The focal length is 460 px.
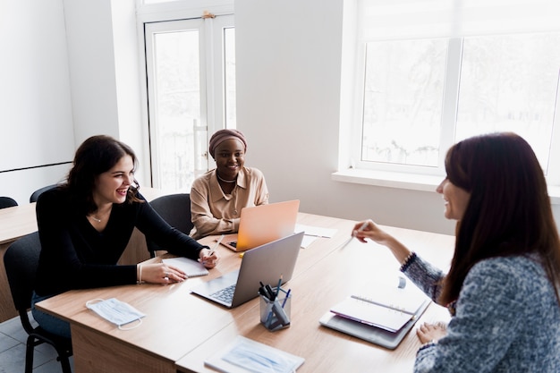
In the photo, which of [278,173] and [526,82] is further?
[278,173]

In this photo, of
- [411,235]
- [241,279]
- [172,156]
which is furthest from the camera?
[172,156]

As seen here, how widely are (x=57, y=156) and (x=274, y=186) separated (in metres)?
2.22

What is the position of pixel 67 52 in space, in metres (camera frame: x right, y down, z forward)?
(-2.00, -1.26, 4.29)

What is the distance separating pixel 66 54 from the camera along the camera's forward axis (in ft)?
14.1

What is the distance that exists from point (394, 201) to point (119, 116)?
8.34 feet

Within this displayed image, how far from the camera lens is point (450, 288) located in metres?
1.12

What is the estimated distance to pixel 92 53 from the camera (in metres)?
4.13

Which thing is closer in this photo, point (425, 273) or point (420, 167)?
point (425, 273)

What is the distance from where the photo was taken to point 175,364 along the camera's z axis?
121cm

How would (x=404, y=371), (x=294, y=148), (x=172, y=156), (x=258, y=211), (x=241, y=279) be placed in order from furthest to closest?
(x=172, y=156) → (x=294, y=148) → (x=258, y=211) → (x=241, y=279) → (x=404, y=371)

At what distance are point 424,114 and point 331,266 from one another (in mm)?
1710

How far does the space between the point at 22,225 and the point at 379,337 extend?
221 cm

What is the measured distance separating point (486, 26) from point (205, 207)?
204cm

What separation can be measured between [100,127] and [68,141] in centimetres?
42

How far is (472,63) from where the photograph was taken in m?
2.97

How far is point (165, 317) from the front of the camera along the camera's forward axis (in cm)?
145

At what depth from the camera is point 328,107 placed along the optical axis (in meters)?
3.21

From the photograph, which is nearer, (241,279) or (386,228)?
(241,279)

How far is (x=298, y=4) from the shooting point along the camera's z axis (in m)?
3.18

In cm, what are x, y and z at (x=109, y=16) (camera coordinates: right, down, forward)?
(-148, -147, 396)

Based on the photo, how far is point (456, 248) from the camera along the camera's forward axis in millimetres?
1099

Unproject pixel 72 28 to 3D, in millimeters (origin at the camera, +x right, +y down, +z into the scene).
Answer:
(-1923, -1464, 4223)
